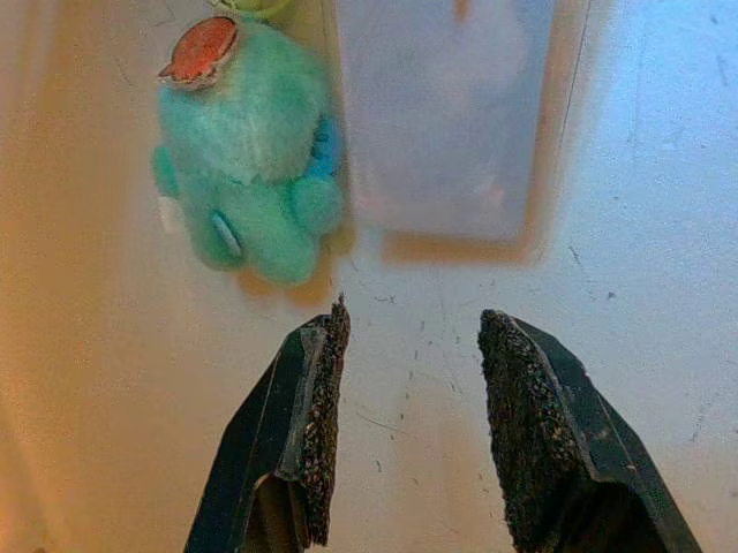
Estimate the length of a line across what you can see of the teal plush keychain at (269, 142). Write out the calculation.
True size ≈ 5.8 cm
Opposite edges: (163, 142), (339, 142)
Size in pixels = 339 − 163 = 176 px
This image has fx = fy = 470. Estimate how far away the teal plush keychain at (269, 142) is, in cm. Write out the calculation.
Distance from the camera = focal length × true size / size in pixels = 470 × 5.8 / 176 = 15.5 cm
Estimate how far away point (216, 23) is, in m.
0.149
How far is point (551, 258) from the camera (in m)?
0.139
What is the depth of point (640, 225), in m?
0.124
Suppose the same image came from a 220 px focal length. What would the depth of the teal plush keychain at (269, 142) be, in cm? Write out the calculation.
Distance from the camera = focal length × true size / size in pixels = 220 × 5.8 / 176 = 7.2 cm
